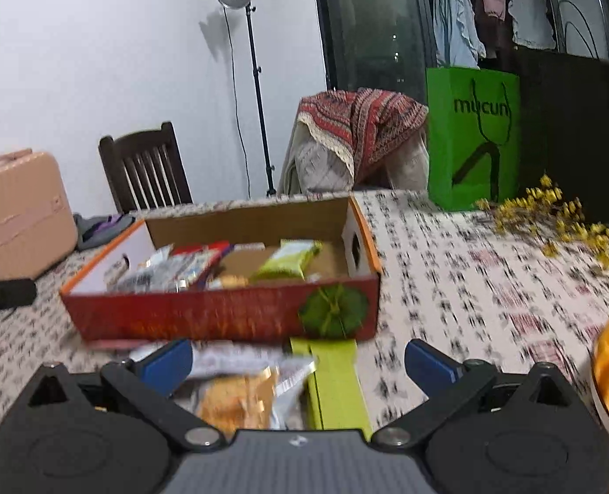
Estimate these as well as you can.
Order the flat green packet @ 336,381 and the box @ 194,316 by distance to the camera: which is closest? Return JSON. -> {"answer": "flat green packet"}
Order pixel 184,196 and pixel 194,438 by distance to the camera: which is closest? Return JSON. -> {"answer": "pixel 194,438"}
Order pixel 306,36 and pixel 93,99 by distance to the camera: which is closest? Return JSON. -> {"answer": "pixel 93,99"}
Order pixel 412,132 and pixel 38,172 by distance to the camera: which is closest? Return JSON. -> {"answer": "pixel 38,172"}
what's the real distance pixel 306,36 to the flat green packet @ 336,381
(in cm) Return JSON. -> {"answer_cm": 194.8}
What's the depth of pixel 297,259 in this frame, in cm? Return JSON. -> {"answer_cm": 36.0}
